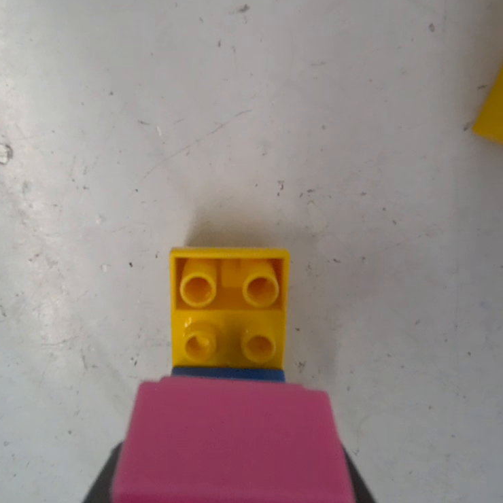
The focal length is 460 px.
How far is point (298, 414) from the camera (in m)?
0.076
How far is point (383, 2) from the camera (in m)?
0.119
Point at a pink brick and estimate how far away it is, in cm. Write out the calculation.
Pixel: (230, 472)
Edge pixels: (112, 494), (353, 494)
Size in pixels = 353 − 112 = 241 px
True size ≈ 3.4 cm
Distance = focal length × true size / size in pixels = 460 × 3.4 / 241 = 6.5 cm
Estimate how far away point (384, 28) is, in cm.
12.1
